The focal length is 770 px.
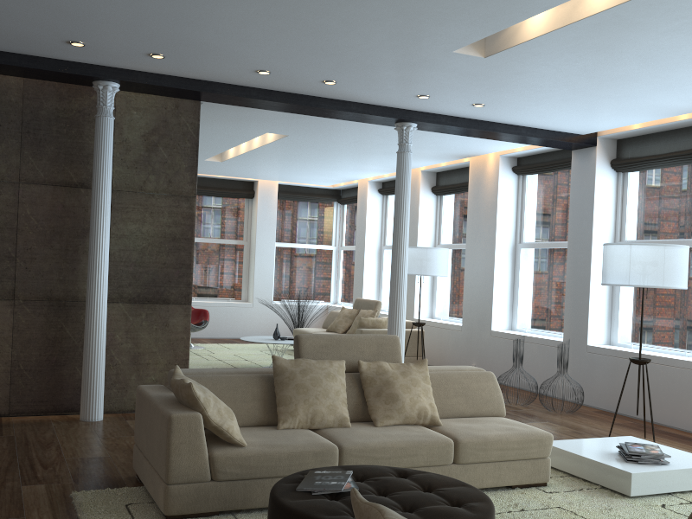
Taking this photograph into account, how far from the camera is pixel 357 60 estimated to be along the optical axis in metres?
5.90

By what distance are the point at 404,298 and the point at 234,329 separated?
716 cm

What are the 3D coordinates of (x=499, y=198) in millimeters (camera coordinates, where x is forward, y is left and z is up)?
(10260, -2039, 809)

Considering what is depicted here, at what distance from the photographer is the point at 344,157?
11060 millimetres

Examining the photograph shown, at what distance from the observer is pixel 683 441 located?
687 centimetres

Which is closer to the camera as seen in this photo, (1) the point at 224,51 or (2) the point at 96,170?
(1) the point at 224,51

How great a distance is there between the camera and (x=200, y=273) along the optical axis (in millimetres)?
14386

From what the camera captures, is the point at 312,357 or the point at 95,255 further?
the point at 95,255

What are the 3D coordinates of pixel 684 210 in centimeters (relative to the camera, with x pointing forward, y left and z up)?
(796, -347, 50)

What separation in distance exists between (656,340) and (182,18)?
5.87 meters

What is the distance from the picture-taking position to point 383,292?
1374 cm

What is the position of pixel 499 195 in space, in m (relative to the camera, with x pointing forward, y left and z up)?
(10.26, -2.04, 0.85)

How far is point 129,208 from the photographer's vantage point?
6893mm

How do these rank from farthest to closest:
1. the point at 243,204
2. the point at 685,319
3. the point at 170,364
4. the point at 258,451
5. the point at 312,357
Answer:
the point at 243,204 → the point at 685,319 → the point at 170,364 → the point at 312,357 → the point at 258,451

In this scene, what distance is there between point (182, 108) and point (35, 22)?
6.37 feet

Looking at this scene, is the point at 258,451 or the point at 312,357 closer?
the point at 258,451

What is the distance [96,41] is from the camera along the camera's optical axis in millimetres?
5667

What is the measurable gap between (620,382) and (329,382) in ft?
14.6

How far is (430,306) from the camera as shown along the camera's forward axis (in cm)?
1220

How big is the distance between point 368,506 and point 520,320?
27.5ft

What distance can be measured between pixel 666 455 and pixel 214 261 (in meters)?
10.5

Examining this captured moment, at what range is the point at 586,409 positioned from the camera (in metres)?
8.33

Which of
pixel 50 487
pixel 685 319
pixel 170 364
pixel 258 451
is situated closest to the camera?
pixel 258 451
